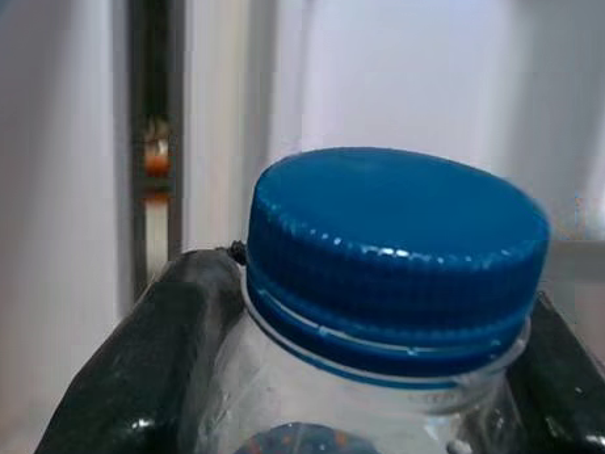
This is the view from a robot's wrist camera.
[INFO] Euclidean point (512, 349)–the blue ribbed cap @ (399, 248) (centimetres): 2.3
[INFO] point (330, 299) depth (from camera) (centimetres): 5.7
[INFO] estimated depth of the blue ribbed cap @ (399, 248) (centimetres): 5.5
